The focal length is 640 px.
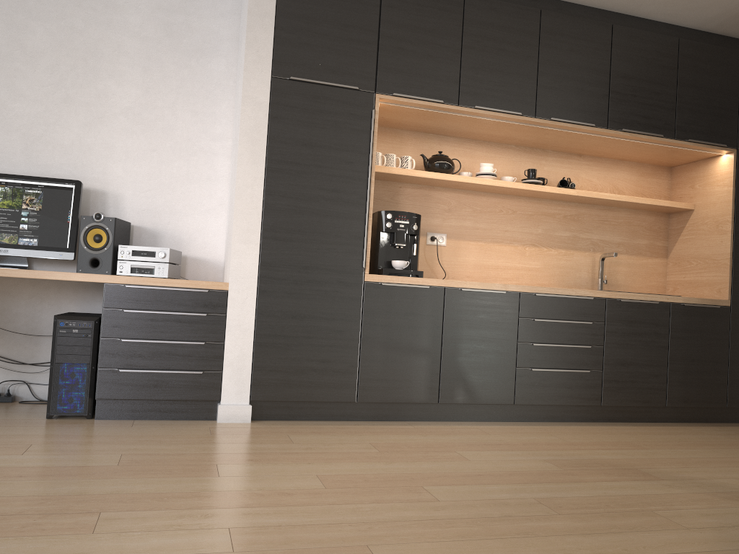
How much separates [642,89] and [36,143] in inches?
150

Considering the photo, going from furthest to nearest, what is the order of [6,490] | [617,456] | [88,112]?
[88,112] > [617,456] > [6,490]

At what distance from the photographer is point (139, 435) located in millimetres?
3013

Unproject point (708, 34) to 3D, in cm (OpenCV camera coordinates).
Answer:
(235, -168, 444)

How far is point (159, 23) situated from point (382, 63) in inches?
56.2

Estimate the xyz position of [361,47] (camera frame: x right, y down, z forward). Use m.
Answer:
(-0.05, -1.32, 3.68)

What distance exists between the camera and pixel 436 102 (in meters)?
3.81

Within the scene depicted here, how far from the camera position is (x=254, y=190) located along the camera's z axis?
3494 mm

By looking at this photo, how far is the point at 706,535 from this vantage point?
6.85ft

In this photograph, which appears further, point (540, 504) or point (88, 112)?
point (88, 112)

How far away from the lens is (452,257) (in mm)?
4460

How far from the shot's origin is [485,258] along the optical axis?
4530 mm

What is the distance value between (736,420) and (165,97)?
14.4 feet

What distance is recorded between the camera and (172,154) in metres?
3.95

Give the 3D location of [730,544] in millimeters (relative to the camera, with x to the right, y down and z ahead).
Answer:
(1141, 845, 2022)

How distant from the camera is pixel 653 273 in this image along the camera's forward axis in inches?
194

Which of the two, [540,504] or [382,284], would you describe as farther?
[382,284]

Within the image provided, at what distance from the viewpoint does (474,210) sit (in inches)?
178

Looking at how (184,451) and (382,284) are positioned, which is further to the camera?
(382,284)

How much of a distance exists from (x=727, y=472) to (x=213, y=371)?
8.48 feet

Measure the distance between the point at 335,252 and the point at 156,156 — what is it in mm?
1300

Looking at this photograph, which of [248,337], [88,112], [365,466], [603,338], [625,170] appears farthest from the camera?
[625,170]

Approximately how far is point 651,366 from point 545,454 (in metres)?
1.50
